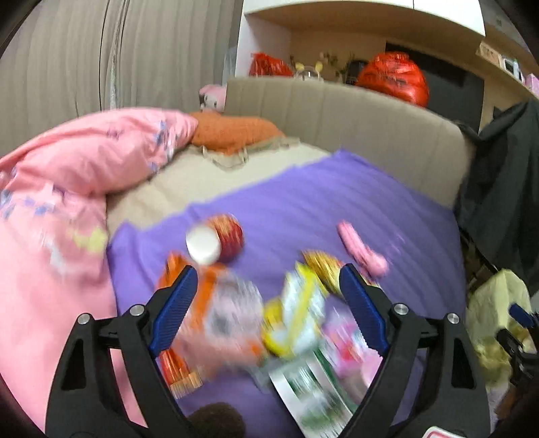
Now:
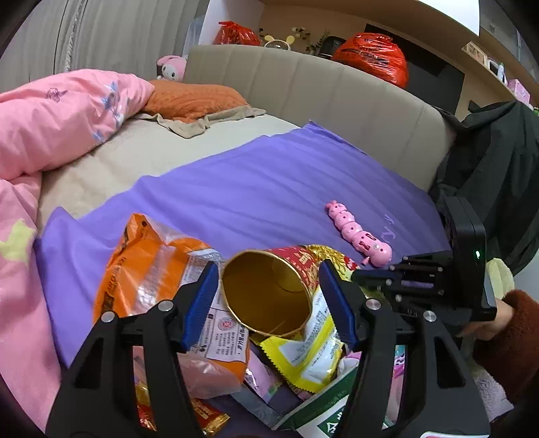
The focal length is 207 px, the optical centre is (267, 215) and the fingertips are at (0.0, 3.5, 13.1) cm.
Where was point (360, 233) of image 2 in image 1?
[361, 249]
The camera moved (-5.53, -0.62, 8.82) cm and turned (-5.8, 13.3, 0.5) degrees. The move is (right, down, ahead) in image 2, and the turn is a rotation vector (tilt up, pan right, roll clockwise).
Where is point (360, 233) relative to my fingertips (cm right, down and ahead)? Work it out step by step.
Same point in image 1: (361, 249)
Lens distortion: small
Without the rotation = (361, 249) rotated by (5.8, -13.3, -0.5) degrees = (307, 225)
Parallax in x = 307 - 360 = -53 px
Pixels from centre = 307 - 267 = 40 px
Depth = (focal length × move right - pixels from centre × move ahead) / parallax = (207 × (-5.53) - 40 × 8.82) / (-53) = (-1144.71 - 352.8) / (-53) = -1497.51 / (-53) = 28.3 cm
Right of the camera ≈ 13.9 cm
Down from the camera ≈ 2.8 cm
Offset = (right, down, depth) - fingertips = (13.9, 2.8, 28.3) - (0.0, 3.5, 13.1) = (13.9, -0.7, 15.2) cm
If I closed now, would that point be between the fingertips? no
